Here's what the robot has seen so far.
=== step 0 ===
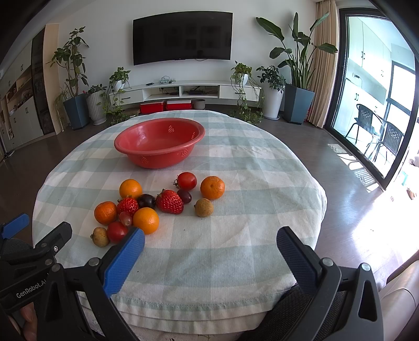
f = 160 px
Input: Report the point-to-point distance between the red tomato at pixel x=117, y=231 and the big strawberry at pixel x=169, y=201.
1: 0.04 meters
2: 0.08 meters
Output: 2
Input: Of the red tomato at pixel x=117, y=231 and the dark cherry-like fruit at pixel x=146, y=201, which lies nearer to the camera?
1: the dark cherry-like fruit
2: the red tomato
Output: 2
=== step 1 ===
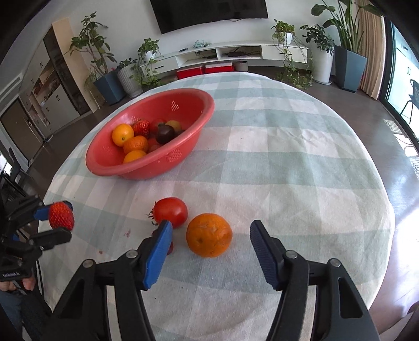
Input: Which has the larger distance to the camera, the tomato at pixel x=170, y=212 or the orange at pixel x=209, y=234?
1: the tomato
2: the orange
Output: 1
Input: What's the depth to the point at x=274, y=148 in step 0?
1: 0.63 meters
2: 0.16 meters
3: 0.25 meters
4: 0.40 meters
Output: 4
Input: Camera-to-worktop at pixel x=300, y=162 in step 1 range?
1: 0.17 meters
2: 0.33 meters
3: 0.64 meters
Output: 1
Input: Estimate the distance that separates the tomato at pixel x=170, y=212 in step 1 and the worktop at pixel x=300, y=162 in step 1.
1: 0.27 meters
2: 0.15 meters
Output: 2
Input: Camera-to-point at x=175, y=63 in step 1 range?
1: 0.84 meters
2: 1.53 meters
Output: 2
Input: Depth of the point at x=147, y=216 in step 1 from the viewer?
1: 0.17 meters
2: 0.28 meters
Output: 1
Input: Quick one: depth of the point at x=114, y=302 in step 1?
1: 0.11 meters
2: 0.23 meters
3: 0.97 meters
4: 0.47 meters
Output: 1
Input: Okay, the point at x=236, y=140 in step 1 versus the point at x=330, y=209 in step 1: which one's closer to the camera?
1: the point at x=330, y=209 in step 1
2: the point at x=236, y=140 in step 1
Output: 1
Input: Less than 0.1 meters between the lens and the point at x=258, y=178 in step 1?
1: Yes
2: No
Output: 2
